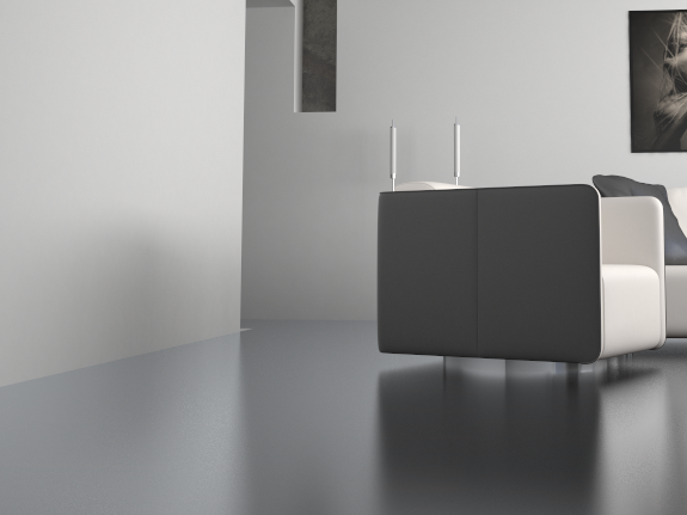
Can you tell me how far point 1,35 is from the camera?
3.28 metres

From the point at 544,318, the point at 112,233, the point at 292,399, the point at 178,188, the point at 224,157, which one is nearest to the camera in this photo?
the point at 292,399

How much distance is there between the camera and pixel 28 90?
3.47 metres

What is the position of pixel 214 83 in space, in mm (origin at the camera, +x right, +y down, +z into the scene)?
(-685, -928, 5573)

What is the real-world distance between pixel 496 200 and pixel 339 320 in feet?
12.3

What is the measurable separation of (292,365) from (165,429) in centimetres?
161

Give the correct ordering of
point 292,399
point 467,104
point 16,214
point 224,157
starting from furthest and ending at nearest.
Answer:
1. point 467,104
2. point 224,157
3. point 16,214
4. point 292,399

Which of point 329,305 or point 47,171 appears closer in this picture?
point 47,171

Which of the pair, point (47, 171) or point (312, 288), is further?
point (312, 288)

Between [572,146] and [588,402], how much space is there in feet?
14.9

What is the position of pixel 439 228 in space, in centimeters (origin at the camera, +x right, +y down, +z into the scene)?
(35, -11, 388)

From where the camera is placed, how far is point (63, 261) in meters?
3.78

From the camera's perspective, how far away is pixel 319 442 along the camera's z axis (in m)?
2.28

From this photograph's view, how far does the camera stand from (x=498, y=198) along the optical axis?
3.75m

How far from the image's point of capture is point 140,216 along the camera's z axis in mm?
4520

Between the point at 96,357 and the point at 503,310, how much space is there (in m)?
1.56

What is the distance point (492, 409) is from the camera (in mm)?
2795

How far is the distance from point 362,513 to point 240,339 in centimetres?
387

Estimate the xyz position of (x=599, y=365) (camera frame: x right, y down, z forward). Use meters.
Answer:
(0.95, 0.40, 3.90)

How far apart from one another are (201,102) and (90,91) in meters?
1.41

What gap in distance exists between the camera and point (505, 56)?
24.0ft

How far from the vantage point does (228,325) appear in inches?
233

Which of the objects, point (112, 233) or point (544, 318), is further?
point (112, 233)
